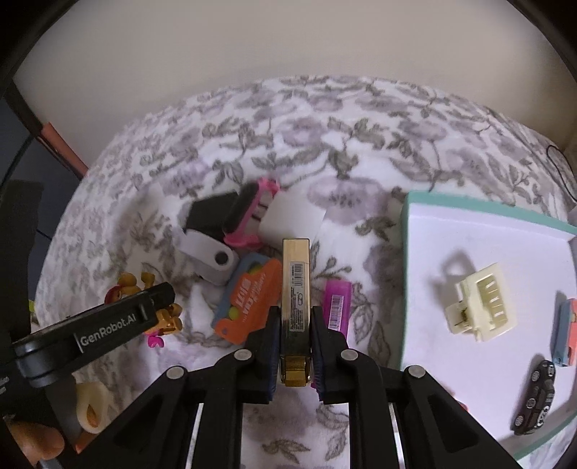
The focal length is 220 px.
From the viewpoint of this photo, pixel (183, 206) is 0.235 metres away.
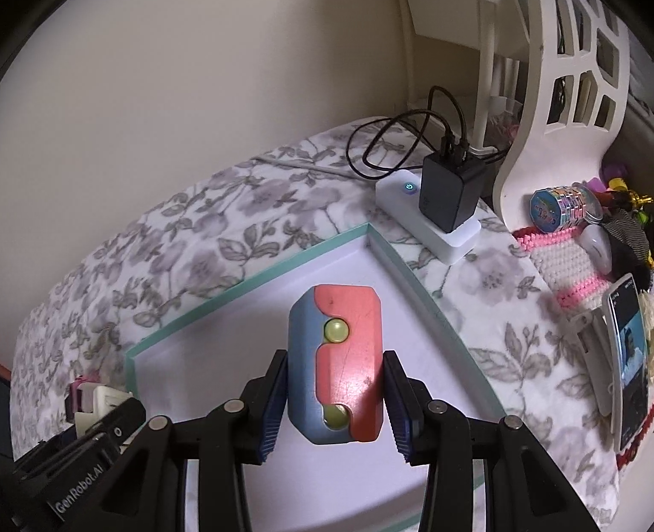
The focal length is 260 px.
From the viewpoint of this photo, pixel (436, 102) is 0.425 metres away.
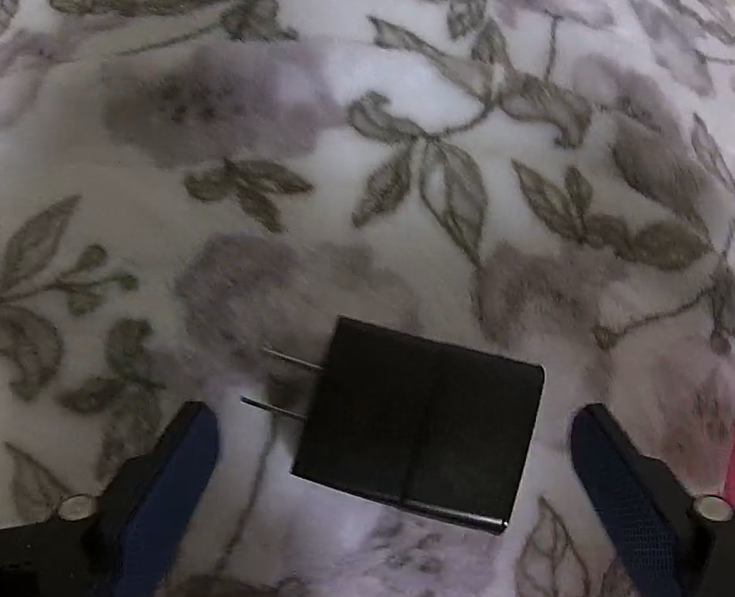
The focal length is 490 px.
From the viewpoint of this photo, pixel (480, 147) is 0.147 metres away.
